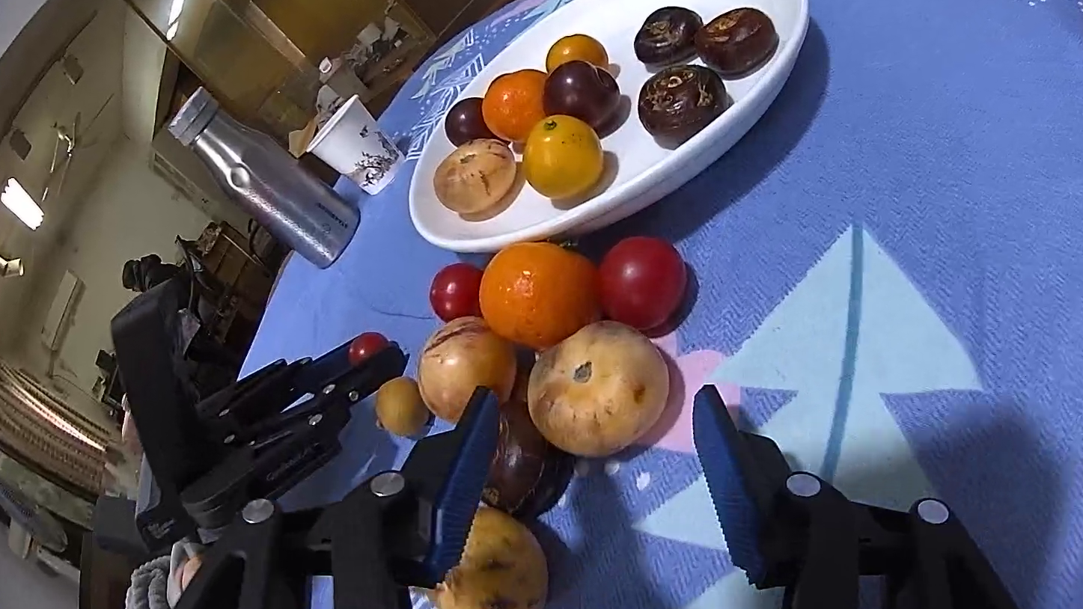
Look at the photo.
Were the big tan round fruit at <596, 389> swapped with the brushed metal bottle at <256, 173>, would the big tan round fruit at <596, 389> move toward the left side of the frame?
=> yes
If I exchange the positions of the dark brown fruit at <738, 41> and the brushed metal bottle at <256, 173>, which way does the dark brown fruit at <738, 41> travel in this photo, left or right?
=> left
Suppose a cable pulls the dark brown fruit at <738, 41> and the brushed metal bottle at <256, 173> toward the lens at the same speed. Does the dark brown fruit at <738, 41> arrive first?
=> yes
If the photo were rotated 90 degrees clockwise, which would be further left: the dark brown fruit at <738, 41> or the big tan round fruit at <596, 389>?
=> the big tan round fruit
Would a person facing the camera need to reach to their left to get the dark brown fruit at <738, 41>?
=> yes
